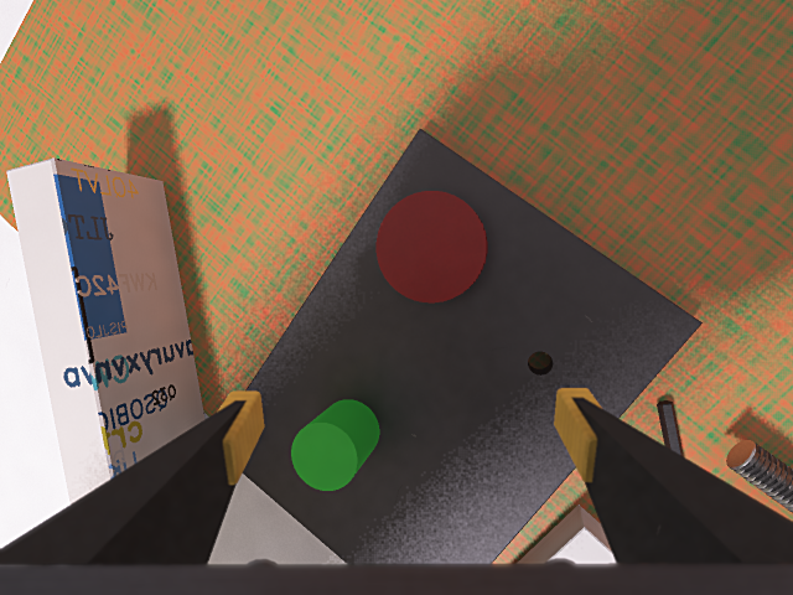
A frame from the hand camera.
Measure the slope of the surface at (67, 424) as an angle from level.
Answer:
0°
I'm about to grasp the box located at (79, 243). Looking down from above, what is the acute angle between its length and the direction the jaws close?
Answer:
82°
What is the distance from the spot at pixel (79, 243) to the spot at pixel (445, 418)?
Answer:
14.7 cm
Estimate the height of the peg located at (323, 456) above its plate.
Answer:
2.8 cm
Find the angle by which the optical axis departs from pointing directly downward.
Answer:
14°
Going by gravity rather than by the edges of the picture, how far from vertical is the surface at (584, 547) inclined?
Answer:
90°
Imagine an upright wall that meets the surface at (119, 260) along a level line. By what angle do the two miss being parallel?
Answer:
0°
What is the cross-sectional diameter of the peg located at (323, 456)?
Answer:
2.4 cm
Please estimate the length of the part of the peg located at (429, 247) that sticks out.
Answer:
0.7 cm
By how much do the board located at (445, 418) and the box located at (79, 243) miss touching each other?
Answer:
0.7 cm
